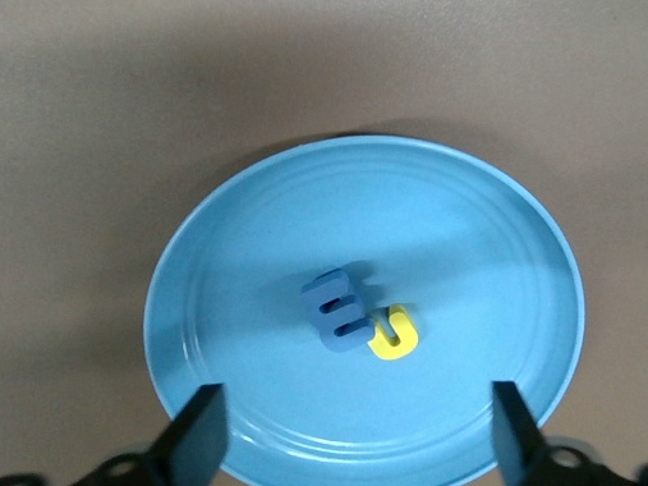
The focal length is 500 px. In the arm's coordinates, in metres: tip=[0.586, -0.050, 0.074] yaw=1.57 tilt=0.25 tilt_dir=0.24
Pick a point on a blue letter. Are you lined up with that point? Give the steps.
Blue letter: pixel (336, 310)
Spot straight below the gripper: (357, 293)
Error right in the image ≈ -0.010 m
Error up in the image ≈ -0.005 m
Image right, in the arm's axes = (cos(yaw), sin(yaw)) = (cos(1.57), sin(1.57)) = (0.001, 1.000)
Image up, in the arm's axes = (-sin(yaw), cos(yaw)) = (-1.000, 0.001)
Move = error right * image right + error up * image up = -0.010 * (0.001, 1.000) + (-0.005) * (-1.000, 0.001) = (0.005, -0.010) m
Target = tip + move = (0.586, -0.050) + (0.005, -0.010) = (0.591, -0.060) m
Length of the move = sqrt(0.005^2 + (-0.010)^2) = 0.011 m
Lined up (within 0.02 m)? 0.011 < 0.02, so yes
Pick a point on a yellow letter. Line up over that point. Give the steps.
Yellow letter: pixel (393, 334)
Spot straight below the gripper: (357, 293)
Error right in the image ≈ 0.016 m
Error up in the image ≈ -0.028 m
Image right, in the arm's axes = (cos(yaw), sin(yaw)) = (cos(1.57), sin(1.57)) = (0.001, 1.000)
Image up, in the arm's axes = (-sin(yaw), cos(yaw)) = (-1.000, 0.001)
Move = error right * image right + error up * image up = 0.016 * (0.001, 1.000) + (-0.028) * (-1.000, 0.001) = (0.028, 0.016) m
Target = tip + move = (0.586, -0.050) + (0.028, 0.016) = (0.614, -0.034) m
Length of the move = sqrt(0.028^2 + 0.016^2) = 0.032 m
Lined up before the move (within 0.02 m)? 0.032 >= 0.02, so no
